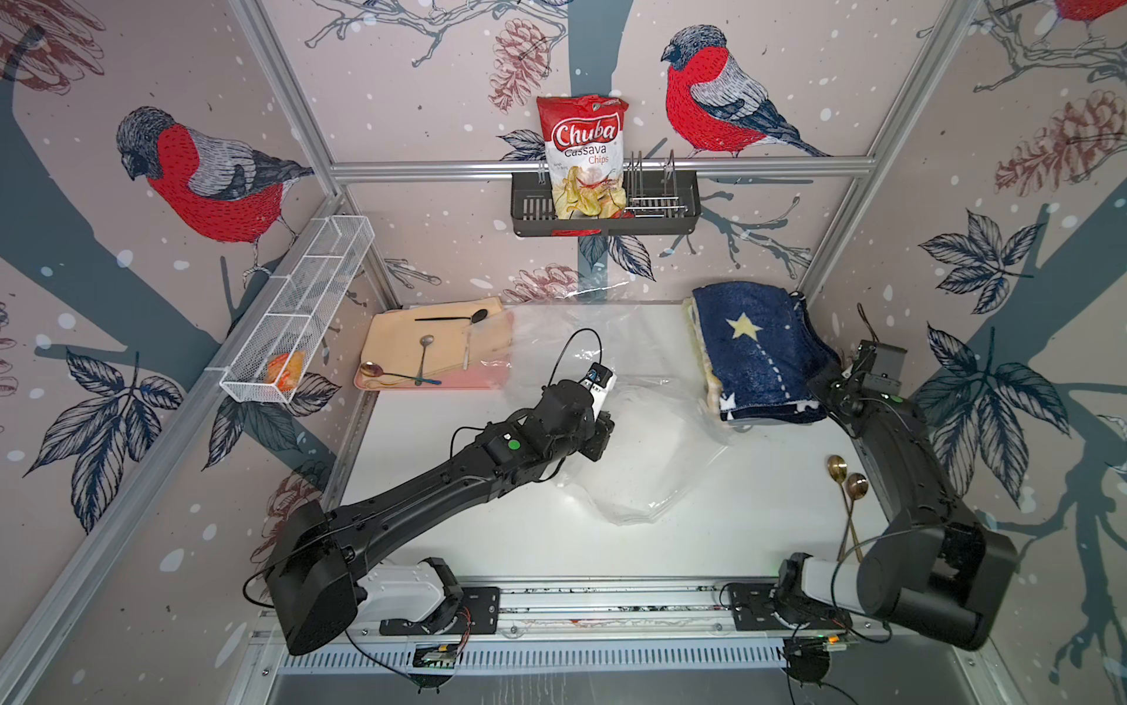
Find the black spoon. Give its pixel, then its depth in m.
(478, 315), 1.206 m
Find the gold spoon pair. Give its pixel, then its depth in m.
(836, 466), 0.899 m
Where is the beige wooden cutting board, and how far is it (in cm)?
(464, 332), 116.7 cm
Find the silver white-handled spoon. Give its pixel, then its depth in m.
(470, 325), 1.170 m
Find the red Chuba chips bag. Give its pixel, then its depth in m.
(584, 147), 0.832 m
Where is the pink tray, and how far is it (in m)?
(462, 343), 1.146 m
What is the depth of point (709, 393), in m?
0.94
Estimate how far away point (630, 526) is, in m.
0.83
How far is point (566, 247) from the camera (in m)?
1.16
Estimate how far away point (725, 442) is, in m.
0.83
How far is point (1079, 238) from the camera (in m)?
0.58
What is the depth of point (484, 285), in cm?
123.5
